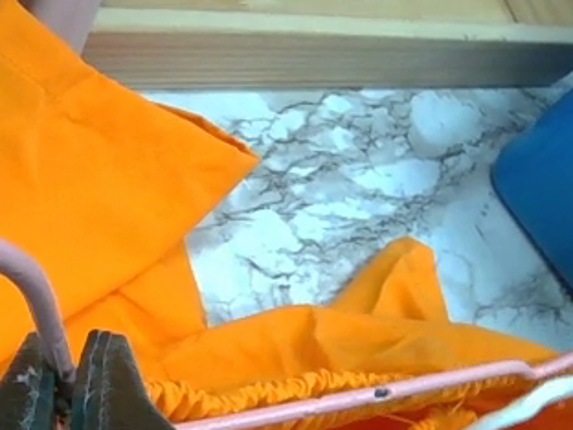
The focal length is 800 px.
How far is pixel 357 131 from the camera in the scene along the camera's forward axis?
0.532m

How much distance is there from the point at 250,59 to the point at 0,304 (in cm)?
22.1

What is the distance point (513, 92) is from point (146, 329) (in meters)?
0.390

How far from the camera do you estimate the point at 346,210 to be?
495mm

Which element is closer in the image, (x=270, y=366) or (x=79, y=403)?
(x=79, y=403)

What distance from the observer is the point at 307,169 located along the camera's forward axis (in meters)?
0.494

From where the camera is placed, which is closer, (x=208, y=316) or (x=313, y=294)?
(x=208, y=316)

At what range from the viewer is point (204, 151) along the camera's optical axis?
0.359 m

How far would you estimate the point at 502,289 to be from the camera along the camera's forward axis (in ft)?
1.770

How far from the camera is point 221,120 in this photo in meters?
0.474

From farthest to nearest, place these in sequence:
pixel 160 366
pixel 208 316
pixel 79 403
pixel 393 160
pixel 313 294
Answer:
pixel 393 160, pixel 313 294, pixel 208 316, pixel 160 366, pixel 79 403

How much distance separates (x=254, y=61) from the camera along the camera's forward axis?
18.44 inches

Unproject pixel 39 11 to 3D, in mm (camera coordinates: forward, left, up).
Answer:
(341, 109, 90)

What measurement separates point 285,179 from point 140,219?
0.476 feet

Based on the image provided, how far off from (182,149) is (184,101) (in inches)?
4.55

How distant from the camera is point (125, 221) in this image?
0.348 meters

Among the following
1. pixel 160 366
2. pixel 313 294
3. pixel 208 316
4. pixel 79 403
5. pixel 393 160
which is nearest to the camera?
pixel 79 403

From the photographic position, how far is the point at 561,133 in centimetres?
52.2

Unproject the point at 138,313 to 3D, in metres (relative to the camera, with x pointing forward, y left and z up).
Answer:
(0.358, 0.068, -0.045)

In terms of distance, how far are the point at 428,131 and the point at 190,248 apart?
21.9cm

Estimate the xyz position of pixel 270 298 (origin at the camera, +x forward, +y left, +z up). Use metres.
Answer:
(0.435, 0.010, -0.045)

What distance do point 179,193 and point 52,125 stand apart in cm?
6.7

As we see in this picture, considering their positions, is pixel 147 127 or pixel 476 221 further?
pixel 476 221
